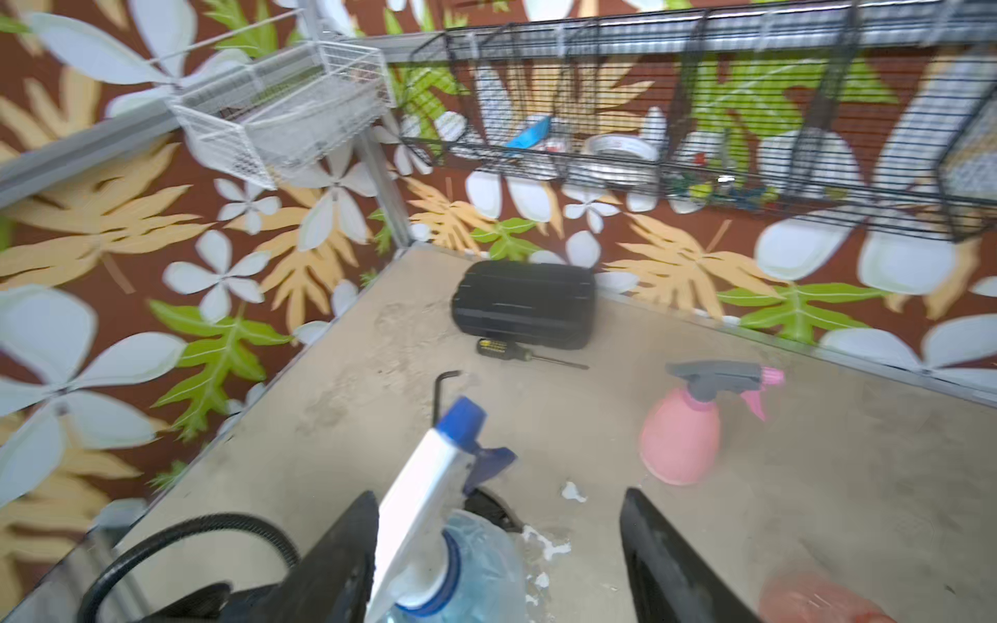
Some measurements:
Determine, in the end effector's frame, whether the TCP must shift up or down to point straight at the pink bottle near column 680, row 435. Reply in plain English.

It's down in the gripper's frame.

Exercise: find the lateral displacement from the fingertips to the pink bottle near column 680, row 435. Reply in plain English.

Looks like 20.0 centimetres right.

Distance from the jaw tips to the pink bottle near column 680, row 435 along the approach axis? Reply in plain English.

Looks like 22.6 centimetres.

